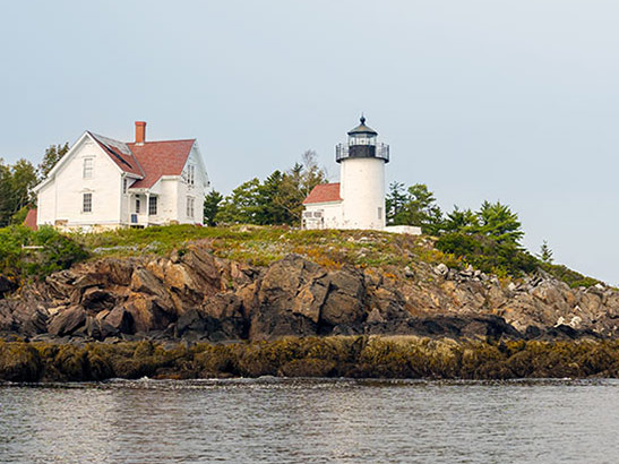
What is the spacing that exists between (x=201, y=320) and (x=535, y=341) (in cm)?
1392

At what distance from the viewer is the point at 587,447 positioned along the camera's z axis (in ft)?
67.2

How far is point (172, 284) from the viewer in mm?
40156

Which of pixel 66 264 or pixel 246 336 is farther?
pixel 66 264

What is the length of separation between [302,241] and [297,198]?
51.9 ft

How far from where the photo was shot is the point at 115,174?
182 feet

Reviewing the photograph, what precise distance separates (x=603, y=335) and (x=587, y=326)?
164cm

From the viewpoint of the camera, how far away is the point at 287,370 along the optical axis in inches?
1328

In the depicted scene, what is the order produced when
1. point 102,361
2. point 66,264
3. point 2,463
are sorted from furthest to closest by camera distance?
point 66,264
point 102,361
point 2,463

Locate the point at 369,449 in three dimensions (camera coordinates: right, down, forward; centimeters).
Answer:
(135, 492, 2020)

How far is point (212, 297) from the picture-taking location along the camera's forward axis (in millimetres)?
39851

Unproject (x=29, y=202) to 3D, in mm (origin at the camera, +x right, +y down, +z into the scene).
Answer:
(-21737, -2333, 69930)

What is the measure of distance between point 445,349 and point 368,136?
74.6ft

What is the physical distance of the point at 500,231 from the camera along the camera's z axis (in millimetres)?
57116

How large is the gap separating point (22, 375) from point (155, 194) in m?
25.7

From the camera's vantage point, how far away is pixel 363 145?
2134 inches

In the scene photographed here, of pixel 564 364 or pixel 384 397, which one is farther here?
pixel 564 364

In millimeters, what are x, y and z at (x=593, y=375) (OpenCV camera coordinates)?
(11205, 5647, 35171)

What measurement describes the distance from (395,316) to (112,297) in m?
12.8

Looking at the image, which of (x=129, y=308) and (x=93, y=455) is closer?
(x=93, y=455)

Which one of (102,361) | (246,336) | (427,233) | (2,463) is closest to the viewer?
(2,463)

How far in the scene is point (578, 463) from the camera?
61.4 ft

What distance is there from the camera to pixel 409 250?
4937 centimetres
